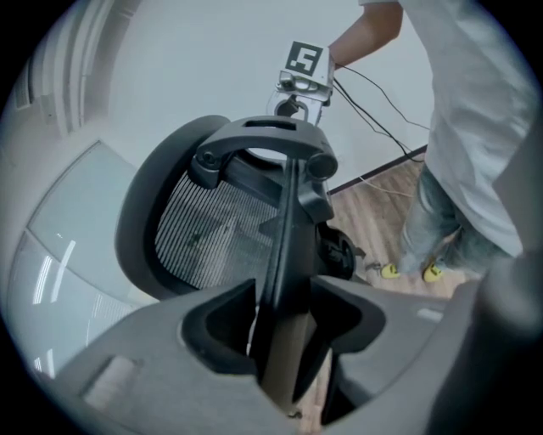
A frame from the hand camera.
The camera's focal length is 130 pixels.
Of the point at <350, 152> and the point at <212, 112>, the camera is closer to the point at <212, 112>.
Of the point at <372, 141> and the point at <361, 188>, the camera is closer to the point at <372, 141>.
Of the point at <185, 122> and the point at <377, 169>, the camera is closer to the point at <185, 122>.
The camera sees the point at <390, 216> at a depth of 81.0 cm.
